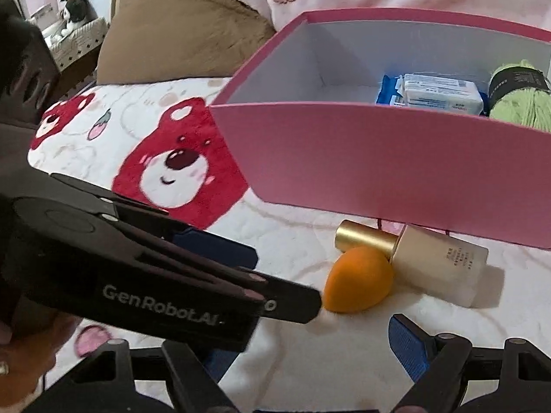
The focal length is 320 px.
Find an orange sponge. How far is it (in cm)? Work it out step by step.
Pixel: (361, 277)
Edge pixels: (351, 312), (368, 247)
Apparent size = sqrt((368 - 351)**2 + (312 - 247)**2) = 67 px
Actual size ~ 4.5 cm
Distance from the camera = focal length * actual size / apparent size = 320 * 4.5 / 67 = 21.5 cm
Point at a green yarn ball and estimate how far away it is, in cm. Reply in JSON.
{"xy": [532, 107], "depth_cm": 20.8}
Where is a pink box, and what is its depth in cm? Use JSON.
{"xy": [303, 127], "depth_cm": 19.8}
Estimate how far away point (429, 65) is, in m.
0.306
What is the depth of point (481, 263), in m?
0.193
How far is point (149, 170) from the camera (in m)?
0.354
